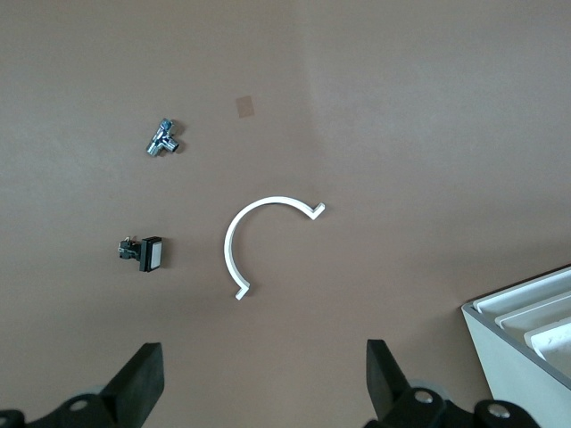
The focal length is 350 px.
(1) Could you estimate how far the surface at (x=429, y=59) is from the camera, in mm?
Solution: About 510 mm
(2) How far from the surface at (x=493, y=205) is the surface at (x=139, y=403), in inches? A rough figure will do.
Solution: About 22 in
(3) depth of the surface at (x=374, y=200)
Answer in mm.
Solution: About 534 mm
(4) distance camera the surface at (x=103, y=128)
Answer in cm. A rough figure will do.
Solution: About 52 cm
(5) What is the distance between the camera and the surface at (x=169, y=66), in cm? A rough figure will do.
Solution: About 51 cm
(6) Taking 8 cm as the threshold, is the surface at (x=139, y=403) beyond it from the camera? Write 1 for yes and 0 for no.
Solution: 1
